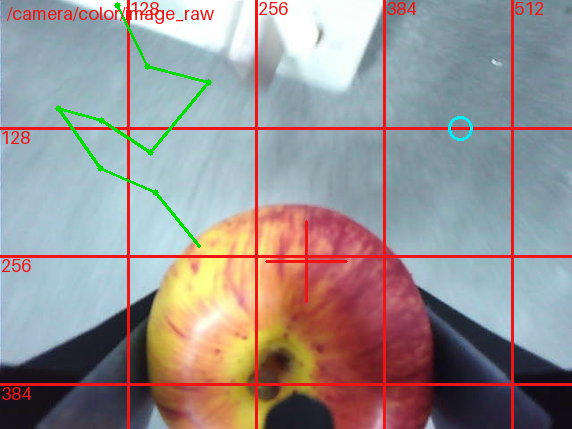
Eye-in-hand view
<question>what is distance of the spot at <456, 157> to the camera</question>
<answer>~20.2 centimeters.</answer>
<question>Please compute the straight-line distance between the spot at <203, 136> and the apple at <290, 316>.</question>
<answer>~14.2 centimeters.</answer>
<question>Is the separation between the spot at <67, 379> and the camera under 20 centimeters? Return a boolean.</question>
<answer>True</answer>
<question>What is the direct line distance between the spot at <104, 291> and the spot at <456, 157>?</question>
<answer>~19.2 centimeters.</answer>
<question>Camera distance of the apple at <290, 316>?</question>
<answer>~8.3 centimeters.</answer>
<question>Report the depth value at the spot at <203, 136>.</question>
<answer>~20.4 centimeters.</answer>
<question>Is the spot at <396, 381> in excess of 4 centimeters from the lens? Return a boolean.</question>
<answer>True</answer>
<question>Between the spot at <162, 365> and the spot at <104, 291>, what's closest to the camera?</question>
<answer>The spot at <162, 365>.</answer>
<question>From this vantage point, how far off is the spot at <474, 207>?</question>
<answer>~20.4 centimeters.</answer>
